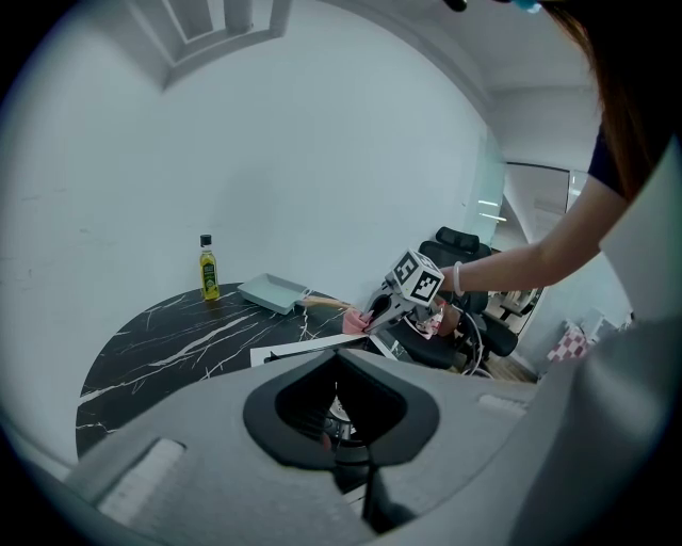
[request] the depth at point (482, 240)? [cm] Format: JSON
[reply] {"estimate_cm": 164.9}
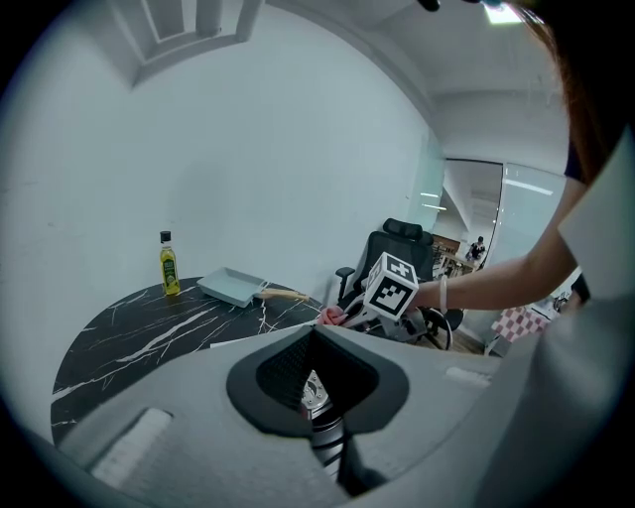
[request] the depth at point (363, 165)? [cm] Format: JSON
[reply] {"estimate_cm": 101.1}
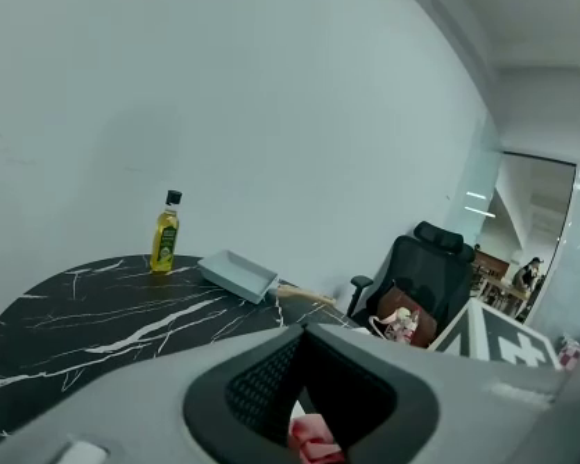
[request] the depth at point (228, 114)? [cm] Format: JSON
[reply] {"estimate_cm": 73.0}
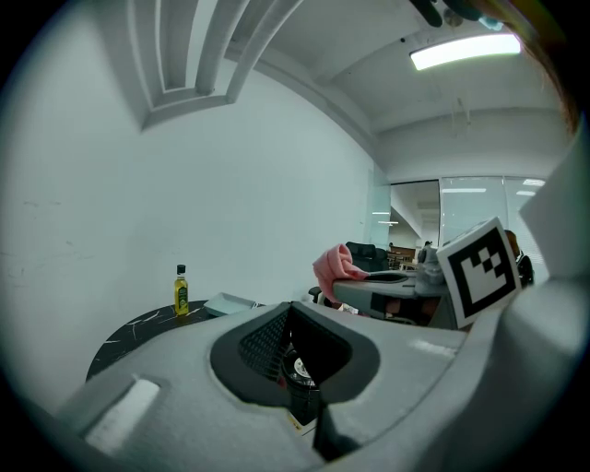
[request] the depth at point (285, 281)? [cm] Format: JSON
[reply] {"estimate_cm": 113.4}
